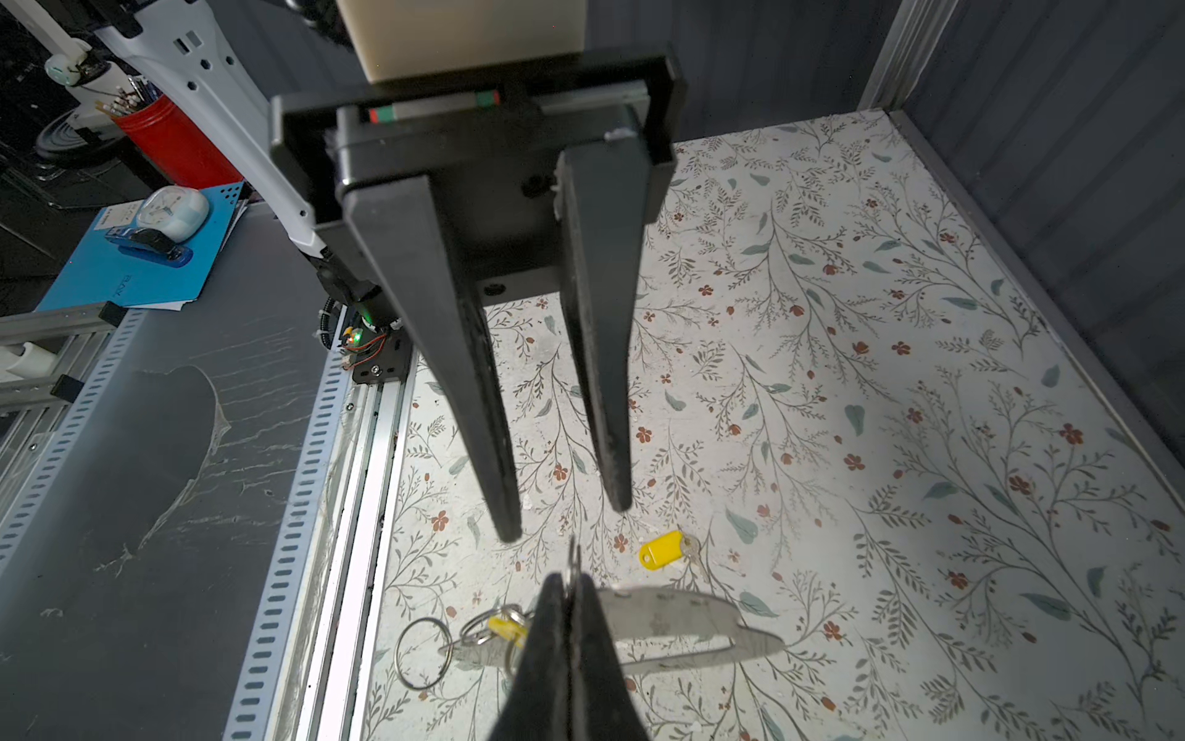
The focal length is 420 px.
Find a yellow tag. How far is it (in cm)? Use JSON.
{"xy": [664, 549], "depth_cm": 38.6}
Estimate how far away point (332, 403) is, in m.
0.517
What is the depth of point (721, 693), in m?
0.332
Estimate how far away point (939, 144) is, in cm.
60.3
